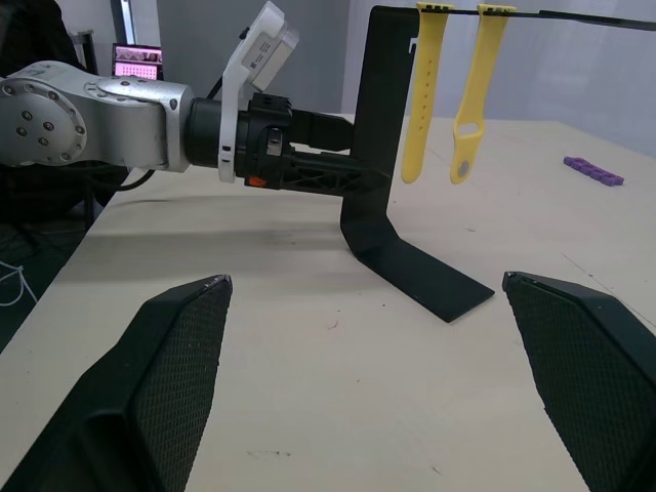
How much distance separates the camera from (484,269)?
32.4 centimetres

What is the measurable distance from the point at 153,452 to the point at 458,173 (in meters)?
0.219

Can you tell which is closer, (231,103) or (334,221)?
(231,103)

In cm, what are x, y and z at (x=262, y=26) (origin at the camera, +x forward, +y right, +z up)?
(23.3, -3.8, 12.7)

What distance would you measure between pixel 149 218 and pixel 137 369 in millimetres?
324

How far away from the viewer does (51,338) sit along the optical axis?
0.231m

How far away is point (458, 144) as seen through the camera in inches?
9.03

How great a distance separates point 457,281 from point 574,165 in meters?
0.407

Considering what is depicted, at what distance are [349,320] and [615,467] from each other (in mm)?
198

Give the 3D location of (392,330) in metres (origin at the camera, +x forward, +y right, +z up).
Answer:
(0.255, 0.040, -0.053)

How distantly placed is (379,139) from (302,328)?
0.458ft

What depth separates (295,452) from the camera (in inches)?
7.12

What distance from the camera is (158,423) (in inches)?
2.47

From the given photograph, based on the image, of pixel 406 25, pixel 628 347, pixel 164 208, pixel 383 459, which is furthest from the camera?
pixel 164 208

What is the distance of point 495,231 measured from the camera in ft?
1.253

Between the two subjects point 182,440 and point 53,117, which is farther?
point 53,117

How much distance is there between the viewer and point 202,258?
30.7 centimetres

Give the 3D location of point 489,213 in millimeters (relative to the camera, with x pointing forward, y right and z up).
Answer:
(415, 164, 33)

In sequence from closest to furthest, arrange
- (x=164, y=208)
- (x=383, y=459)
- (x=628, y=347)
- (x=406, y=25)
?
1. (x=628, y=347)
2. (x=383, y=459)
3. (x=406, y=25)
4. (x=164, y=208)

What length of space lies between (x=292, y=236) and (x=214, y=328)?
0.848ft

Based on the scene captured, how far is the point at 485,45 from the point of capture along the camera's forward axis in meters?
0.208

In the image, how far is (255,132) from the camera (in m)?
0.262
